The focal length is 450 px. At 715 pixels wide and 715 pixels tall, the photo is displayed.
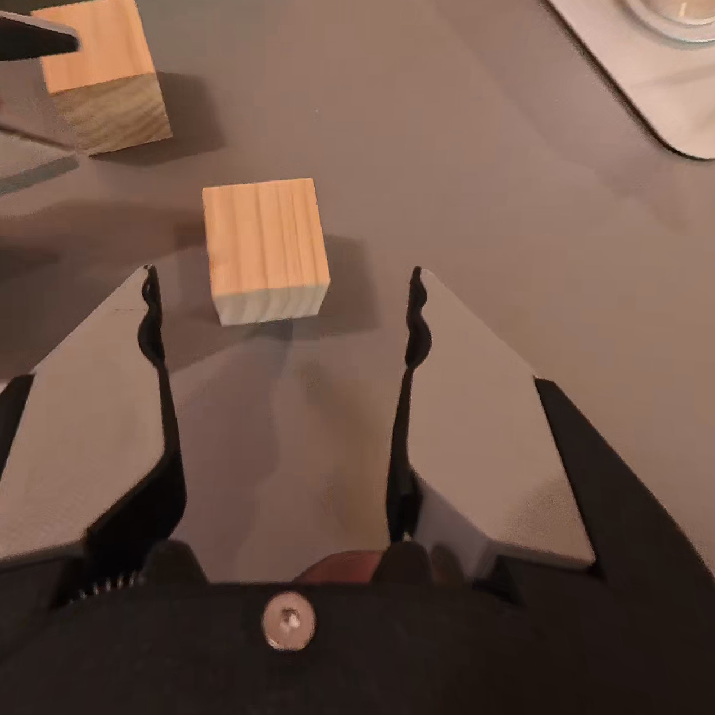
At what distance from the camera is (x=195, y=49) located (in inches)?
9.91

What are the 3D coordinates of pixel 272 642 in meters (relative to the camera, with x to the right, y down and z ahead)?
(-0.010, 0.030, 0.052)

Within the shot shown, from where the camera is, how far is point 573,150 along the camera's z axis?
292 millimetres

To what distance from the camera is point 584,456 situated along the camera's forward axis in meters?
0.083

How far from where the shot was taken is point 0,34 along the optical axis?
0.115 m

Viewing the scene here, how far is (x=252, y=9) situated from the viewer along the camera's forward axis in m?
0.265

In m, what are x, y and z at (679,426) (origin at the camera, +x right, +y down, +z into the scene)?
(0.159, 0.031, 0.270)

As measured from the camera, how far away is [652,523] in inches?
2.95

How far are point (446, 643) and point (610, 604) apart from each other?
0.024m

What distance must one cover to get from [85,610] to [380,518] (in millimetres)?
187

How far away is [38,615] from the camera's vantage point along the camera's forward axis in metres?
0.051

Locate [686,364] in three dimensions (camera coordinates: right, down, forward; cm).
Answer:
(16.9, -0.1, 27.8)

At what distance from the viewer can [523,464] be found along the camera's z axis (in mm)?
80

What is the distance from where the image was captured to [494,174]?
0.278 meters
